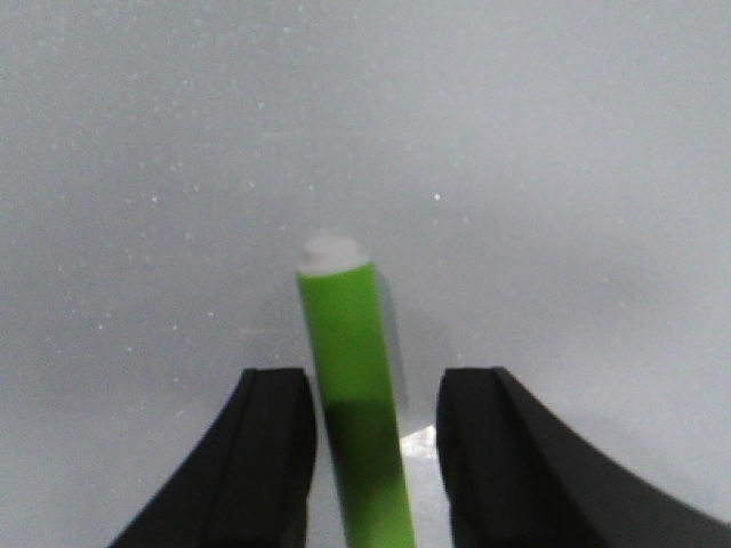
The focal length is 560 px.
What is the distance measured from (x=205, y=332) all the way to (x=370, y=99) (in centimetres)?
6.0

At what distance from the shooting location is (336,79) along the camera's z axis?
4.48 inches

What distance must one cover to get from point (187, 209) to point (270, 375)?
0.04m

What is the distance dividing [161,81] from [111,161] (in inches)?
0.76

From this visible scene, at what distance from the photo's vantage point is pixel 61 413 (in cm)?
12.4

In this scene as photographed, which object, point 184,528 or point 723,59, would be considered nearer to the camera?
point 184,528

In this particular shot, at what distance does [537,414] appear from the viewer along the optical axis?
0.299 ft

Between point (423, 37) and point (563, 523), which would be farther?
point (423, 37)

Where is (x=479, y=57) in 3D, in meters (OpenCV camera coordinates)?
(0.024, -0.041, 0.114)

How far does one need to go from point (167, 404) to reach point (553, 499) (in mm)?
84

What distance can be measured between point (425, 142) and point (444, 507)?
82mm

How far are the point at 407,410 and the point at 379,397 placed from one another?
11 millimetres

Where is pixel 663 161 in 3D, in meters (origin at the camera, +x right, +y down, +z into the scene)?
(0.063, -0.021, 0.119)

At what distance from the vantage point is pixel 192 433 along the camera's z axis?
12.5cm

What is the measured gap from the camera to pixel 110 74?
0.369 feet

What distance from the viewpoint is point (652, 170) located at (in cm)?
11.9

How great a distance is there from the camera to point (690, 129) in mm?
118

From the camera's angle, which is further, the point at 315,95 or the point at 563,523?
the point at 315,95

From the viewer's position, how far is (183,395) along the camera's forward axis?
12.4cm

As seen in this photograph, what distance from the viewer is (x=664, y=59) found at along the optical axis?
11.5 cm

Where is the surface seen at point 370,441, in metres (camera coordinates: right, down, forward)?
(0.002, 0.038, 0.119)
